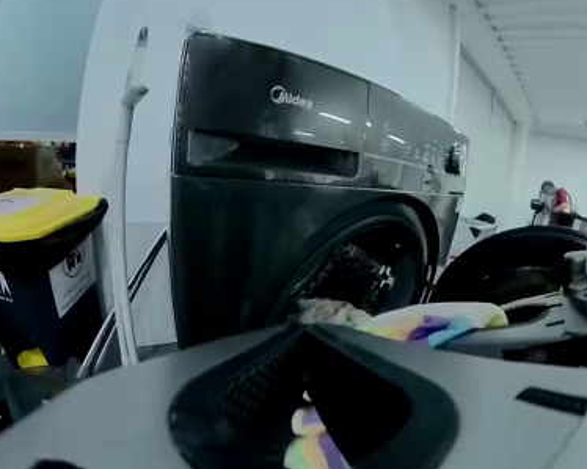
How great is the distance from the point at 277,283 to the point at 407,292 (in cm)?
38.2

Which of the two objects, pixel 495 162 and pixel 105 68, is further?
pixel 495 162

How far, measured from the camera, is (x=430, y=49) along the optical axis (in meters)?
1.315

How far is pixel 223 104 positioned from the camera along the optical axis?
18.7cm

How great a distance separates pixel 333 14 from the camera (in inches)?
35.02

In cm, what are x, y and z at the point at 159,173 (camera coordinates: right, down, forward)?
(-50.1, -21.9, 80.0)

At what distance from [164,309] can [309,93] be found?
2.856 ft

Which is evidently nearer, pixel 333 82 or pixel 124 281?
pixel 333 82

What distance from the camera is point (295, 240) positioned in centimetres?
26.4

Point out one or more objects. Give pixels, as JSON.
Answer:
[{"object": "yellow-lidded bin", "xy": [38, 215]}]

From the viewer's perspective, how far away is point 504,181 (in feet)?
11.796

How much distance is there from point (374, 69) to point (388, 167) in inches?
48.72

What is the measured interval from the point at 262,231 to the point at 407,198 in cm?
23.3

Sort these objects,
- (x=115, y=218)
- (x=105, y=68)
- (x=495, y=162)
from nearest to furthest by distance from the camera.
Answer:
(x=115, y=218) < (x=105, y=68) < (x=495, y=162)

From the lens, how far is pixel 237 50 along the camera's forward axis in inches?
6.92

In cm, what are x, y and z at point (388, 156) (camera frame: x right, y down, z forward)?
(12.5, -10.2, 28.7)

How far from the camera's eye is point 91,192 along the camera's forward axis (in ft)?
2.268

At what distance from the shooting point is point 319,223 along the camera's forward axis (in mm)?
270
